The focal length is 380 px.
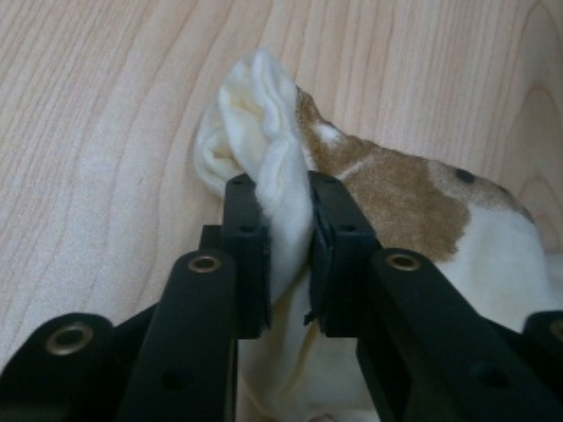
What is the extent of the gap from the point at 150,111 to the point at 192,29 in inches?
1.42

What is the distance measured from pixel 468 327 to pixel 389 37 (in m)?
0.116

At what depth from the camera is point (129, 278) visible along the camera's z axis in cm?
10.4

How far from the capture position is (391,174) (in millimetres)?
107

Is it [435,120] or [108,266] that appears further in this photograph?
[435,120]

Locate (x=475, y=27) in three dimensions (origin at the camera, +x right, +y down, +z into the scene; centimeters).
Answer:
(7.2, -6.9, 14.8)

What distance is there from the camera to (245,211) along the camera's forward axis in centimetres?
8.6

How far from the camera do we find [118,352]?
0.196 ft

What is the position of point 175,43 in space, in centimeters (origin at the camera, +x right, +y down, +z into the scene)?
(-3.7, -5.8, 13.0)

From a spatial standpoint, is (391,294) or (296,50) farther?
(296,50)

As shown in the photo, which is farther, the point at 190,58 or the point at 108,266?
the point at 190,58

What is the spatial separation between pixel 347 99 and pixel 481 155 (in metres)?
0.048

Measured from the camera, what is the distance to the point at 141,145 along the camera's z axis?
0.381 feet

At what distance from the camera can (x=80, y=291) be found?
3.97 inches

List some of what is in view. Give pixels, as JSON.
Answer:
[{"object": "cream cloth", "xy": [268, 166]}]

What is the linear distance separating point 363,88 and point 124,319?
0.345 feet

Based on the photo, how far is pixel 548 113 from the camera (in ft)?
0.455

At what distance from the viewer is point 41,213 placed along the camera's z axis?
10.6 cm
